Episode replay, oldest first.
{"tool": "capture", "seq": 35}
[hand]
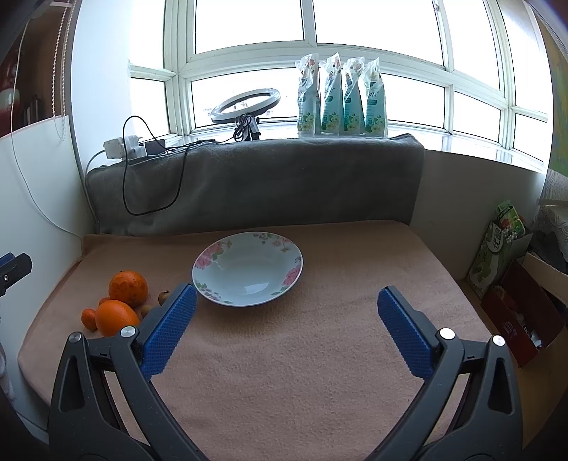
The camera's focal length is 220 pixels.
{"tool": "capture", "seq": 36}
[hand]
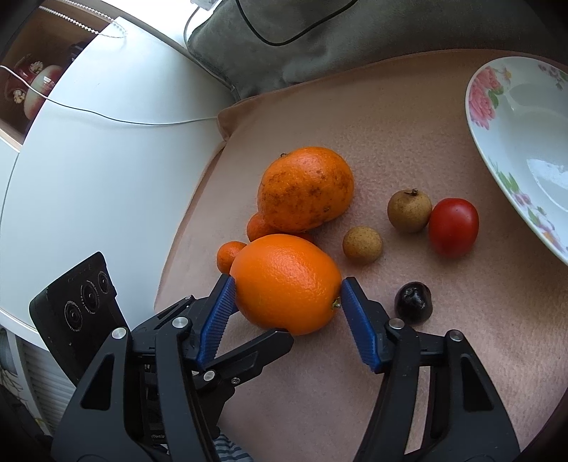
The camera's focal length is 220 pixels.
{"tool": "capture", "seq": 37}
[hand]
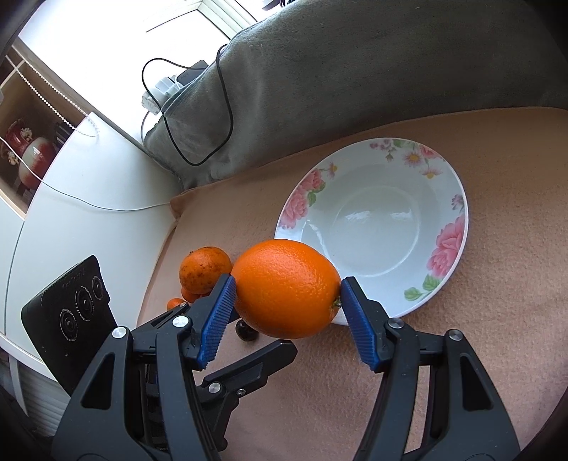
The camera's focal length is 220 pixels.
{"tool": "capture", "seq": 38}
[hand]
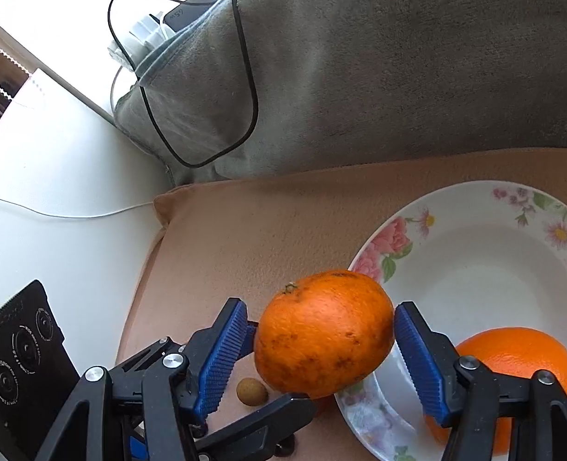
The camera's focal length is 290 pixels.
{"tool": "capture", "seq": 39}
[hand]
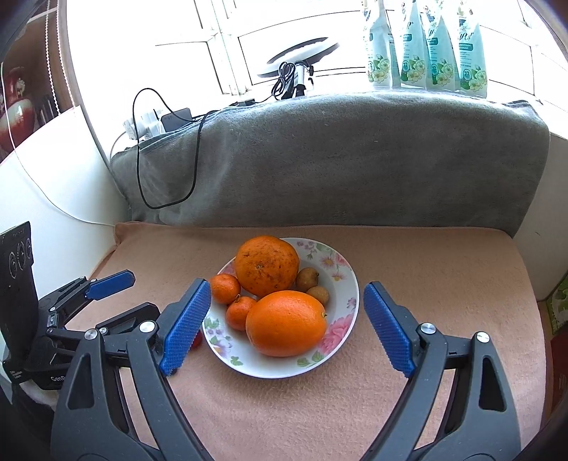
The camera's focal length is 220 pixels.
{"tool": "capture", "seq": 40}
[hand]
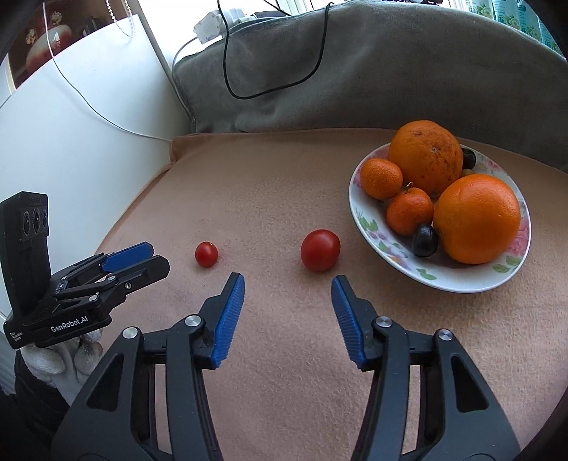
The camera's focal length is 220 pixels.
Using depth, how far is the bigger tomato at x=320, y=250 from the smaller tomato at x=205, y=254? roughly 4.6 in
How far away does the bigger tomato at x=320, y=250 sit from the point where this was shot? roughly 6.4 in
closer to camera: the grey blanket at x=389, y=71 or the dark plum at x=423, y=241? the dark plum
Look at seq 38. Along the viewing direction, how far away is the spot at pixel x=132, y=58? roughly 9.2 in
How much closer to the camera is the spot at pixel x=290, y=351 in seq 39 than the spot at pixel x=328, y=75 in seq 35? 12.4 in
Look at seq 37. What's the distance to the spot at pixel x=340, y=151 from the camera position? roughly 9.0 in
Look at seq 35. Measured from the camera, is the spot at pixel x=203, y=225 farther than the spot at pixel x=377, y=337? yes
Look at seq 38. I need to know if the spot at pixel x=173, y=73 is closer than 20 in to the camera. yes
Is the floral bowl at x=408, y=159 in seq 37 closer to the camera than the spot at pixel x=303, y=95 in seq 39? yes
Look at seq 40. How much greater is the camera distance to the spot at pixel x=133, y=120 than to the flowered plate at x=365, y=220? roughly 6.3 in
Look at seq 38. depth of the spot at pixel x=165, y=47 roughly 7.7 in
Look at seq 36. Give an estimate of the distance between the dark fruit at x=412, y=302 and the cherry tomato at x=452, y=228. roughly 1.7 in
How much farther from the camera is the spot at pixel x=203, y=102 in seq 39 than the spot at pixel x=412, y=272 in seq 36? 27.5 in
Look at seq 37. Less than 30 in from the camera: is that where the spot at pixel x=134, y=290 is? yes
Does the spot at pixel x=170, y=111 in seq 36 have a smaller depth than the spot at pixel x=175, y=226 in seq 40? no
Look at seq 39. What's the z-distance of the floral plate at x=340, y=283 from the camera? roughly 9.0 in
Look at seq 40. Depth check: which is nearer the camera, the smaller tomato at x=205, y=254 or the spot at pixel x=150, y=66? the smaller tomato at x=205, y=254
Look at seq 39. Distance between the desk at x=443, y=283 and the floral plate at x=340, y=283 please roughly 5.1 in
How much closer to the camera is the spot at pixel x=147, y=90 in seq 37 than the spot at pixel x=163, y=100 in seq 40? 3.2 in
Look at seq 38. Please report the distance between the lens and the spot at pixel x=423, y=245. roughly 6.7 in
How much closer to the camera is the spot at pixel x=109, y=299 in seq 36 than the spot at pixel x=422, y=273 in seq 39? 4.0 in
